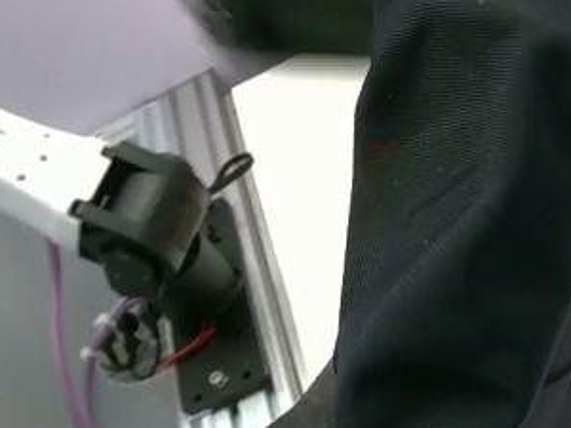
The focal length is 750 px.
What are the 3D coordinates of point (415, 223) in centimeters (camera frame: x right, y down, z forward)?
(1.5, 0.1, 8.5)

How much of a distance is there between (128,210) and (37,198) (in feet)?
0.179

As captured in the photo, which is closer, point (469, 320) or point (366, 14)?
point (469, 320)

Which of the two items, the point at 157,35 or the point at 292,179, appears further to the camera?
the point at 157,35

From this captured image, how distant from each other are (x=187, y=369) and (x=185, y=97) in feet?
1.088

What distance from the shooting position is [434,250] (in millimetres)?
82

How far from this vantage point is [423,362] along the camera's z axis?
81 millimetres

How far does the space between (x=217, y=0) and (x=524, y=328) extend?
211 mm

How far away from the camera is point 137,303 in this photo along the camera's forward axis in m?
0.638

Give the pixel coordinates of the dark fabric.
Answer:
[552,156]

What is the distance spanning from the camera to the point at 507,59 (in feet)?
0.265

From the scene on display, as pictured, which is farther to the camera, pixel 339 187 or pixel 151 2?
pixel 151 2

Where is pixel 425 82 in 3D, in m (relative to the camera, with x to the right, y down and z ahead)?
(0.016, -0.015, 0.087)

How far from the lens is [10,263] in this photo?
776mm

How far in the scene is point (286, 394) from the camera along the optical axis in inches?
21.17

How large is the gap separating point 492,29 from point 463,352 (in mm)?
36

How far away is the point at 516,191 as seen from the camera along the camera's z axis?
80 mm

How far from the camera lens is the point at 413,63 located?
87 mm
